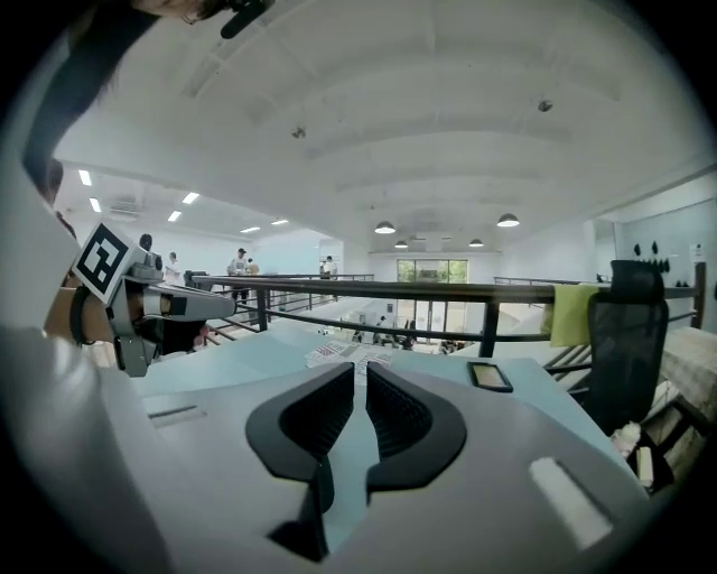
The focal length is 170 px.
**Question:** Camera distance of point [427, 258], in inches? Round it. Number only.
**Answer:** 247

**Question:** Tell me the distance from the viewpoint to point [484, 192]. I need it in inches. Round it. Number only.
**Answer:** 145

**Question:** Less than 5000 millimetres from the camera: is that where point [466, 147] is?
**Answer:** Yes.

